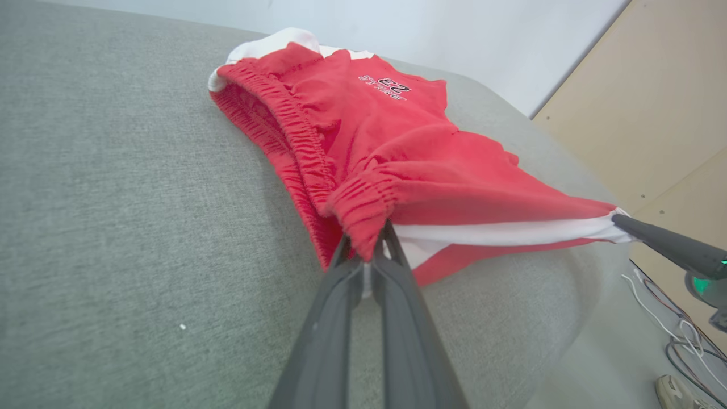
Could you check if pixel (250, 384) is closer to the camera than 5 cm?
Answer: no
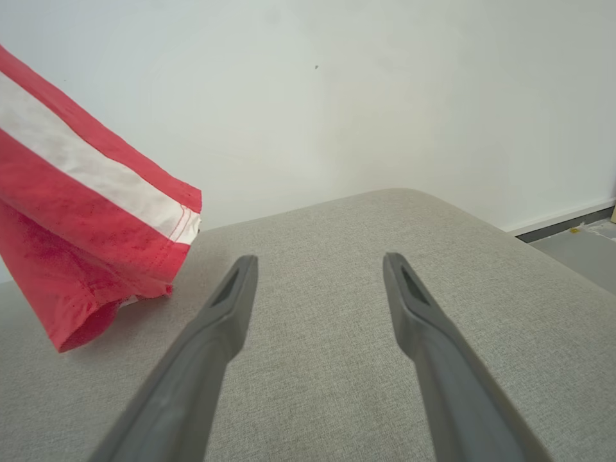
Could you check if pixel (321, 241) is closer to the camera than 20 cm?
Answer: no
